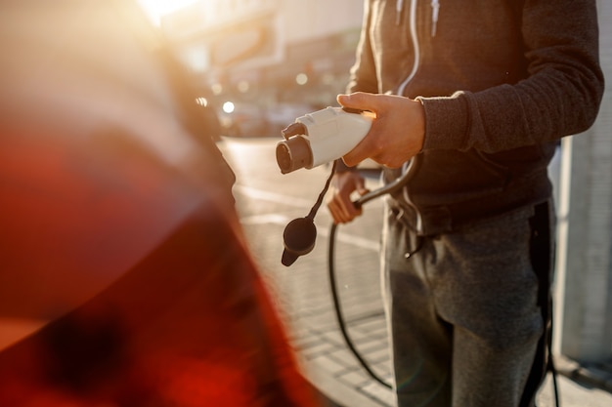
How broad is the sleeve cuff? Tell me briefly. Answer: Looks like 0.07 m.
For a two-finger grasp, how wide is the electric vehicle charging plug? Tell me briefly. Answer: About 0.07 m, judging by the image.
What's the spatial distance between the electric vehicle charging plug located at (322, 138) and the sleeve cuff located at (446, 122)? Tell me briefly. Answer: Around 0.22 m, point to point.
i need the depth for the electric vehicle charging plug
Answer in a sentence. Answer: It's 1.24 m away.
